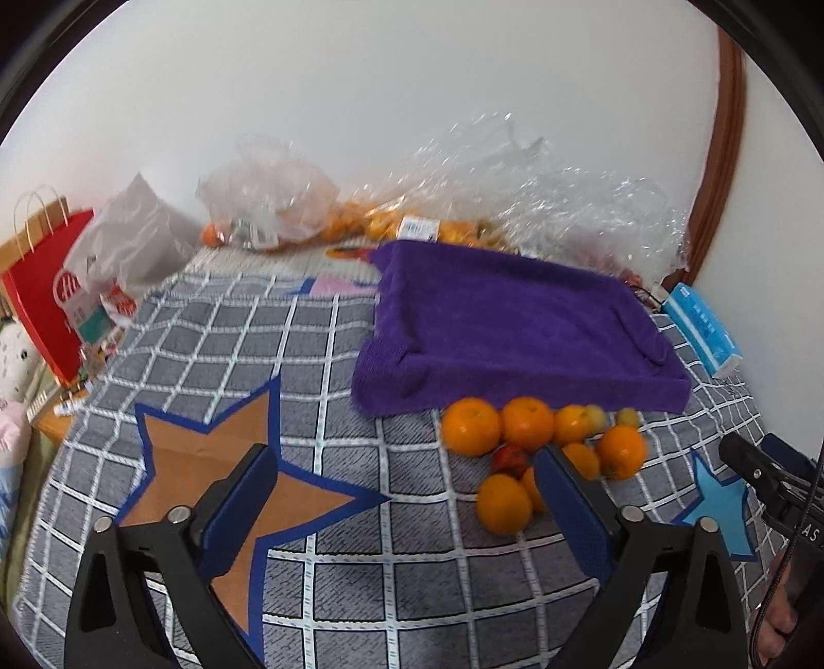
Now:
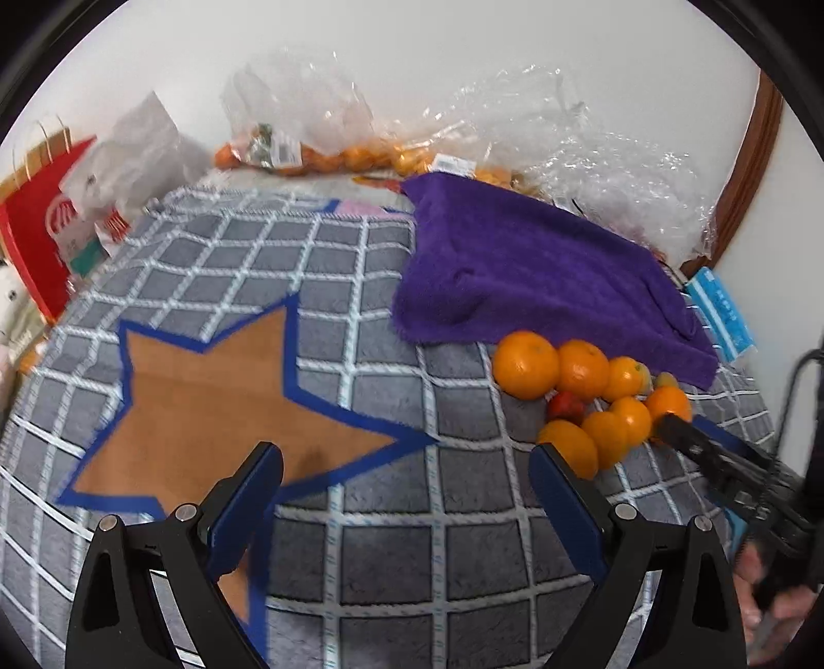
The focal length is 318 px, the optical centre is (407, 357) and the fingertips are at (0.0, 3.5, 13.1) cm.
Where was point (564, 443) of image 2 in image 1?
[498, 496]
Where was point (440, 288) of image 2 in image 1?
[386, 371]
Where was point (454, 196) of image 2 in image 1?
[416, 263]
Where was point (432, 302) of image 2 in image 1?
[383, 382]
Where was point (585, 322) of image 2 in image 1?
[530, 378]
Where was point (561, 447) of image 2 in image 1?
[494, 499]
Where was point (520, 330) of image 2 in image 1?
[465, 397]
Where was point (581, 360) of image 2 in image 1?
[522, 417]
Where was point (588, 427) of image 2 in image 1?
[526, 479]
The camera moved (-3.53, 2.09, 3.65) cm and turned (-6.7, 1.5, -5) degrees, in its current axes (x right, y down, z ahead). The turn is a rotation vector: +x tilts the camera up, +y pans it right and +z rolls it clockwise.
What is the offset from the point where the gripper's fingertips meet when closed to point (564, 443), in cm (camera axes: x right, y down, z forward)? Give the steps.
Same point in image 1: (498, 496)
Lens distortion: too large to triangulate
Estimated depth ≈ 13.5 cm
Right of the camera ≈ 7.5 cm
Down from the camera ≈ 4.1 cm
Offset = (right, down, depth) − fingertips = (7.5, 4.1, 13.5) − (0.0, 3.5, 13.1) = (7.5, 0.6, 0.4) cm
Is that point where the fingertips would close? no
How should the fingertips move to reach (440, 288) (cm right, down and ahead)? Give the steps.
Same point in image 1: (386, 371)
Lens distortion: small
Corrected for the turn = (386, 371) rotated by (6.7, -1.5, 5) degrees = (378, 332)
Parallax in x = 378 − 440 = -62 px
Pixels from centre = 378 − 407 = -29 px
Depth = (focal length × move right − pixels from centre × move ahead) ÷ parallax = (318 × (-3.53) − (-29) × 3.65) ÷ (-62) = (-1122.54 − (-105.85)) ÷ (-62) = -1016.69 ÷ (-62) = 16.4 cm
Right of the camera = (x − centre x) × depth ÷ focal length = (440 − 407) × 16.4 ÷ 318 = 1.7 cm
Down from the camera = (y − centre y) × depth ÷ focal length = (288 − 357) × 16.4 ÷ 318 = -3.6 cm
Offset = (right, down, depth) − fingertips = (1.7, -3.6, 16.4) − (0.0, 3.5, 13.1) = (1.7, -7.1, 3.3) cm
Is that point where the fingertips would close? no
